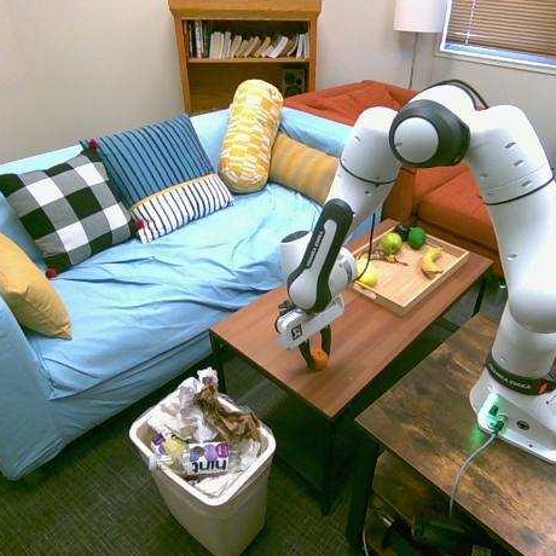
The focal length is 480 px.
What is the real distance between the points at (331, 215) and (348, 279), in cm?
18.8
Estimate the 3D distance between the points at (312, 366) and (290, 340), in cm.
12.2
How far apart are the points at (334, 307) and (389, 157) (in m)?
0.459
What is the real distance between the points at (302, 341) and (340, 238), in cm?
34.6
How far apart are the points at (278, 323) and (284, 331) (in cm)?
2.4
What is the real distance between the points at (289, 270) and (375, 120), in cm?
39.0
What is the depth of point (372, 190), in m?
0.879
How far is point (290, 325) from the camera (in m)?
1.104
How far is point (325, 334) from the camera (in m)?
1.202
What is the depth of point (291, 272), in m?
1.075
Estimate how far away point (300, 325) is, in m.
1.129
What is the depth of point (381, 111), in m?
0.831
